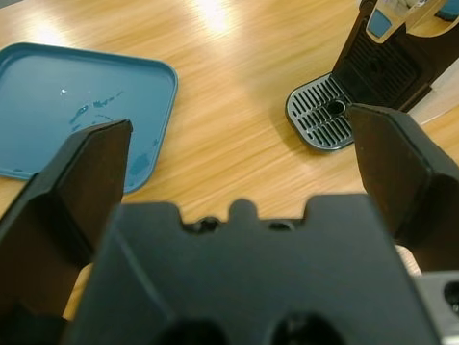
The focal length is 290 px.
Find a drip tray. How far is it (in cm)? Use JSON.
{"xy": [318, 104], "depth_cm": 31.6}
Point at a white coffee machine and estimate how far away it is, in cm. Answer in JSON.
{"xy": [446, 24], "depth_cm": 17.9}
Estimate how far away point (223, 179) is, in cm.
30.7
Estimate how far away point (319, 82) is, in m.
0.327
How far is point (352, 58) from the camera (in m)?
0.286
